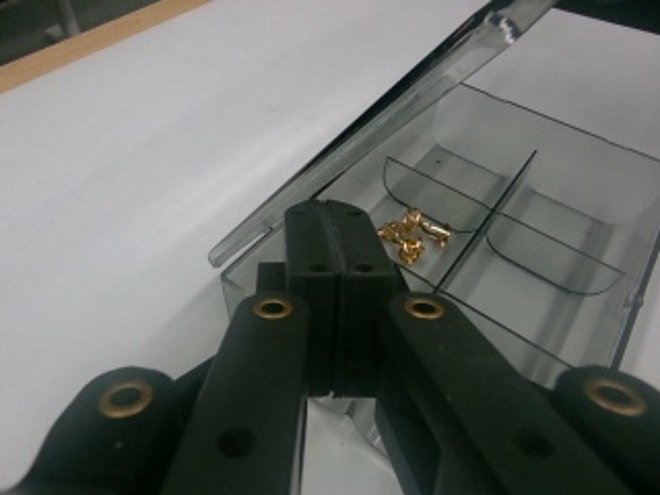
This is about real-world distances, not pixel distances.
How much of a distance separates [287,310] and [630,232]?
0.806ft

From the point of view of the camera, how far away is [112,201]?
0.769 feet

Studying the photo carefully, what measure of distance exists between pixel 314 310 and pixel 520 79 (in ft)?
1.119

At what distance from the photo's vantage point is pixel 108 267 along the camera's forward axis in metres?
0.207

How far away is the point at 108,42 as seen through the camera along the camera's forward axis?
1.239 ft

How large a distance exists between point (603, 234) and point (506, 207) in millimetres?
52

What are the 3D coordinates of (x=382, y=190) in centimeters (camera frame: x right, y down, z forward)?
(2.8, -3.1, 25.2)

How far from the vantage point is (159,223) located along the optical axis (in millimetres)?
228

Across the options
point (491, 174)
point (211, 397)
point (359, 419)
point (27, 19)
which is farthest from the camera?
point (27, 19)

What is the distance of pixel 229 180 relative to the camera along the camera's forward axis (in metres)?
0.253

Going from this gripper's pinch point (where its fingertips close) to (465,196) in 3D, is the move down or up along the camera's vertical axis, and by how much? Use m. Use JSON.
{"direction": "up", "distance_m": 0.030}

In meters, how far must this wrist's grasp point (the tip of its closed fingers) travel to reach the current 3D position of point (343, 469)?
0.093

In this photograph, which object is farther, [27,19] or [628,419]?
[27,19]

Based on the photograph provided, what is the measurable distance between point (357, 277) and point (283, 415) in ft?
0.112

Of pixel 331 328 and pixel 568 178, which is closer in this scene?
pixel 331 328

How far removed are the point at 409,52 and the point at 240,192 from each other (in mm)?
209

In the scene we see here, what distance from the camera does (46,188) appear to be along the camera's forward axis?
235 millimetres

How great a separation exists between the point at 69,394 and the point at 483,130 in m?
0.247

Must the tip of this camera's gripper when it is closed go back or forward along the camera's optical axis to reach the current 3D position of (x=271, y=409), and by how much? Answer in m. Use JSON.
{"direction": "back", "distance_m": 0.057}

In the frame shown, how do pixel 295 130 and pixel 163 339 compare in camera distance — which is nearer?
pixel 163 339

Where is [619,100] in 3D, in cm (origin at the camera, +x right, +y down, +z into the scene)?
(21.3, -10.9, 34.8)

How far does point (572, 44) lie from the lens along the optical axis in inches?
15.84

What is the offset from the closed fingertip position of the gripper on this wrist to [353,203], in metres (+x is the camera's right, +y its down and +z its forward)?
(0.012, -0.026, 0.133)

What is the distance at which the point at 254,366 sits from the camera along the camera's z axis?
0.062 meters

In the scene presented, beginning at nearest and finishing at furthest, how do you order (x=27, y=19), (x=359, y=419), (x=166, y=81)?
(x=359, y=419)
(x=166, y=81)
(x=27, y=19)

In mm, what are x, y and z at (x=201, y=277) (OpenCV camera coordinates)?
(-62, 14, 210)

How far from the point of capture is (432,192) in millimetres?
258
